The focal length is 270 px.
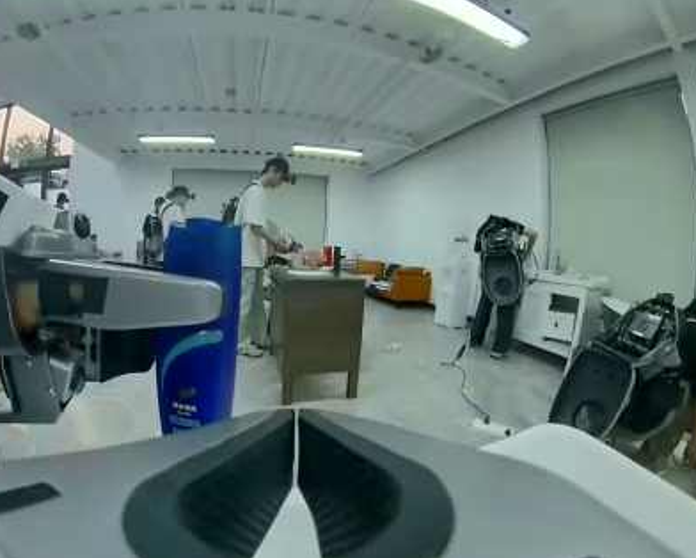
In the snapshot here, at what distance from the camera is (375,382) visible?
1904 millimetres

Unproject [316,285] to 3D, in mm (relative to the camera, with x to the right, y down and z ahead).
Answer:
(-172, 36, 1494)

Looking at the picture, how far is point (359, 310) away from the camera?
161.3 cm

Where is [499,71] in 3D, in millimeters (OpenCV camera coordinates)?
(1796, -2257, 2443)

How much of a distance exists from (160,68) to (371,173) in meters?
4.607

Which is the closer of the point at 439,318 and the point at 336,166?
the point at 439,318

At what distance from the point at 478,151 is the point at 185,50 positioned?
405.2 cm

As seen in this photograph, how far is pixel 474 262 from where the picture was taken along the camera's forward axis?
3448 millimetres

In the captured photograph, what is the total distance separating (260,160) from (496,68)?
4.136 metres

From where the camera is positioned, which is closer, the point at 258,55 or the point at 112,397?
the point at 112,397

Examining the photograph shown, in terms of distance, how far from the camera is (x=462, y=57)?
7.491 feet

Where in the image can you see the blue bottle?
(201, 324)

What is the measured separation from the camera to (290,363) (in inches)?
61.83

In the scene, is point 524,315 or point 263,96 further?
point 263,96

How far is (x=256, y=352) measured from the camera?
6.957 feet

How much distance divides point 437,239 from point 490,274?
210.8 cm

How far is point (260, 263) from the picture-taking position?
2051mm

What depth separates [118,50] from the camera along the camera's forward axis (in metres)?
1.713
